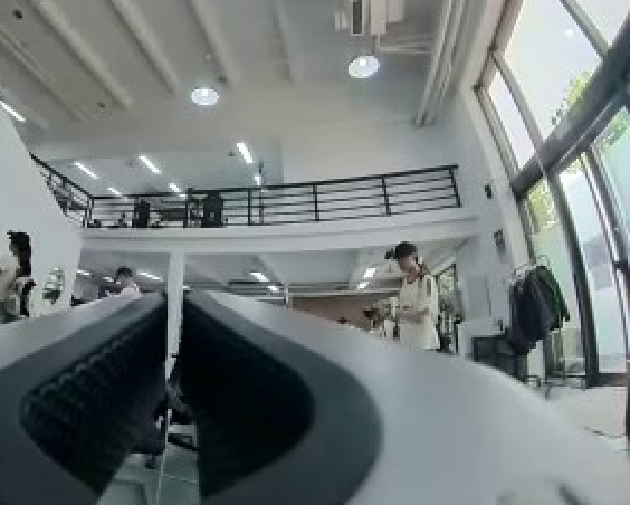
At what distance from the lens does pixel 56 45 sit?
13.985 ft

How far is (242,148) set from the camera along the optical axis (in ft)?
22.918

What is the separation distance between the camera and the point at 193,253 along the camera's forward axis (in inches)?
230.54

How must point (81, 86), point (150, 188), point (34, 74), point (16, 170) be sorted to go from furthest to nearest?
point (150, 188) > point (81, 86) > point (34, 74) > point (16, 170)

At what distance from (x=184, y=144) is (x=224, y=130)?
0.926m

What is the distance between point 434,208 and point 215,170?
4983 mm

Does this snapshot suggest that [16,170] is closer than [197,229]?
Yes

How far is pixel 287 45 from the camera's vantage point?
211.21 inches

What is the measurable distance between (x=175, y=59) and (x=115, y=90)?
1.650 meters

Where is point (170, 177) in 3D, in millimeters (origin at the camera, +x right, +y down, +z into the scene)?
(-3648, -1812, 8149)

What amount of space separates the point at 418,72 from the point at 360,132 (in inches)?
65.12

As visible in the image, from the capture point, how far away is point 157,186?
27.682 ft

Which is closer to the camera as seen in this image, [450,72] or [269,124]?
[450,72]

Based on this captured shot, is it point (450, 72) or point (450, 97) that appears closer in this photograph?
point (450, 72)

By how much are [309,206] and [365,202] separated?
95.0 cm

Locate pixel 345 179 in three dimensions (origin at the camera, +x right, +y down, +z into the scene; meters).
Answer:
(0.548, -1.211, 6.036)

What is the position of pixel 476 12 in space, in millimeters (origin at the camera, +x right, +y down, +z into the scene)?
(2302, -2722, 3735)

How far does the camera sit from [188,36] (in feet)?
16.423

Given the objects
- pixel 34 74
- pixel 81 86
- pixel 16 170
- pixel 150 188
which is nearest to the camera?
pixel 16 170

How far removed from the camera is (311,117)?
6.375m

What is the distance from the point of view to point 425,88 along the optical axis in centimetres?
540.2

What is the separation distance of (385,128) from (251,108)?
267.3 cm

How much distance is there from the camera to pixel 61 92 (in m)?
5.425
